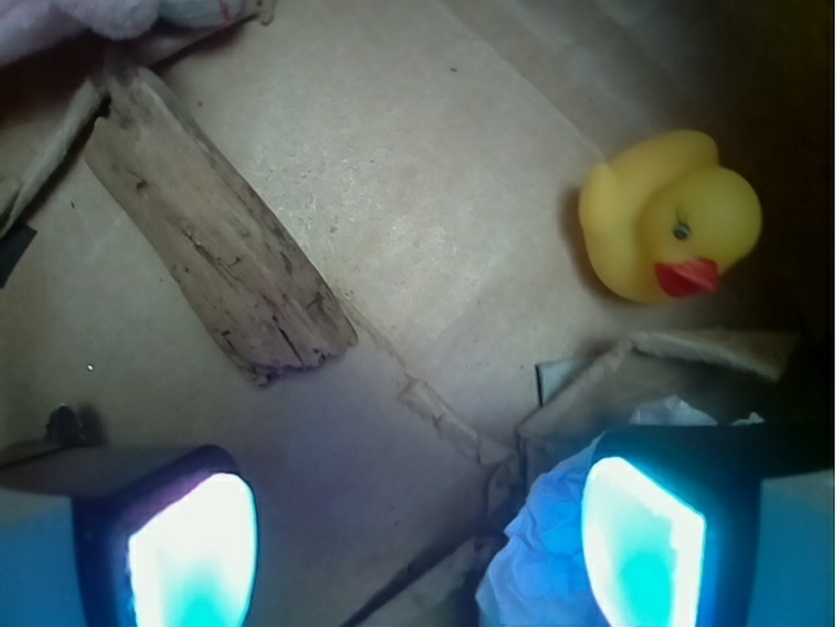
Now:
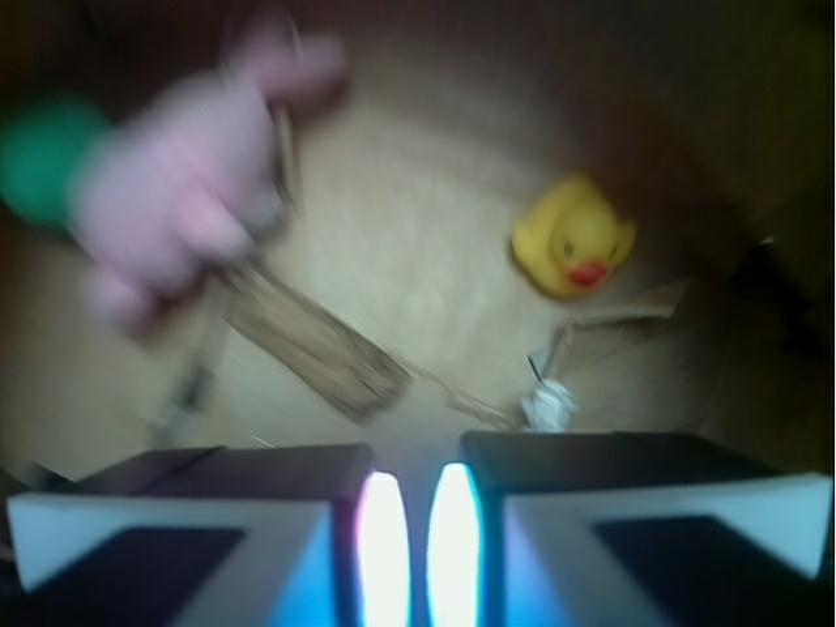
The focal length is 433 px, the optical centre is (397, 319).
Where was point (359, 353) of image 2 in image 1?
[289, 277]
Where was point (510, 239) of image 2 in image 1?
[575, 189]
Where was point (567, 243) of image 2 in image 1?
[682, 221]
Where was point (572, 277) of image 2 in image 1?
[661, 274]
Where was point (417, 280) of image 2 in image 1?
[416, 196]
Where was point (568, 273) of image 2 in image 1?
[657, 266]
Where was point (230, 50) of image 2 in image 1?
out of view
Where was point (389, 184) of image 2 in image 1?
[424, 33]
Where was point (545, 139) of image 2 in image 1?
[670, 63]
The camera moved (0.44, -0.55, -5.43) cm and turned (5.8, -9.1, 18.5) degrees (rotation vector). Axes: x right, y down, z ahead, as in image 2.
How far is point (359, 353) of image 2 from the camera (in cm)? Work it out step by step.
Same point in image 1: (289, 277)
Lens distortion: small
Without the rotation = (289, 277) rotated by (-5.8, 9.1, -18.5) degrees = (358, 345)
Disparity in y = 345 - 353 = -8 px, too small to triangulate
Depth by eye ~ 13.1 cm
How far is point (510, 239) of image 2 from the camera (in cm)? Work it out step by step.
Same point in image 1: (575, 189)
Lens distortion: small
Without the rotation = (575, 189) rotated by (-5.8, 9.1, -18.5) degrees = (606, 165)
Disparity in x = 606 - 510 = 96 px
Pixels from centre = 606 - 397 = 209 px
Depth = (focal length * move right - pixels from centre * move ahead) / disparity = (433 * 0.44 - 209 * (-5.43)) / 96 = (190.52 - (-1134.87)) / 96 = 1325.39 / 96 = 13.8 cm
